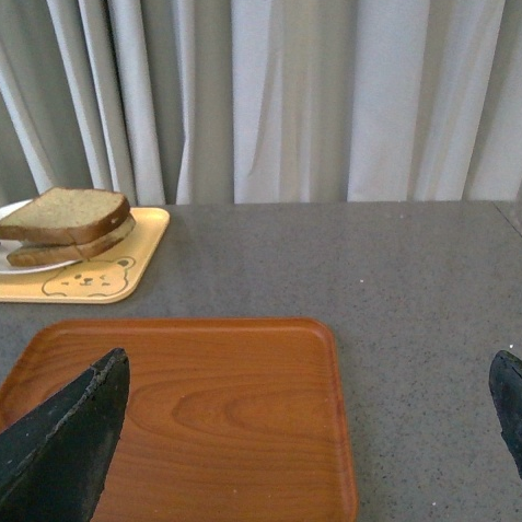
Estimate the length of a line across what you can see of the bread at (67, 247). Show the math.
True span ≈ 15.0 cm
Opposite edges: (12, 264), (132, 229)
Apparent span = √((132 - 12)² + (264 - 229)²) = 125 px
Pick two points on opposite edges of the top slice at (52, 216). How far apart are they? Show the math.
True span ≈ 15.1 cm
Opposite edges: (7, 216), (127, 216)
Apparent span = 127 - 7 = 120 px
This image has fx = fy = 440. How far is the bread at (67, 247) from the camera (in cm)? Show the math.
Distance from the camera = focal length × true span / apparent span = 440 × 15.0 / 125 = 52.8 cm
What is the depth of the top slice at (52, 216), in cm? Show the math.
Distance from the camera = focal length × true span / apparent span = 440 × 15.1 / 120 = 55.4 cm
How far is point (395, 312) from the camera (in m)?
0.486
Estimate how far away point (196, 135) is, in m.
0.656
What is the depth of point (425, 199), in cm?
70.2
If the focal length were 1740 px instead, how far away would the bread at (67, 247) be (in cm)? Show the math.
Distance from the camera = focal length × true span / apparent span = 1740 × 15.0 / 125 = 208.8 cm
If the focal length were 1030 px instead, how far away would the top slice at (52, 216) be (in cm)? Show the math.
Distance from the camera = focal length × true span / apparent span = 1030 × 15.1 / 120 = 129.6 cm
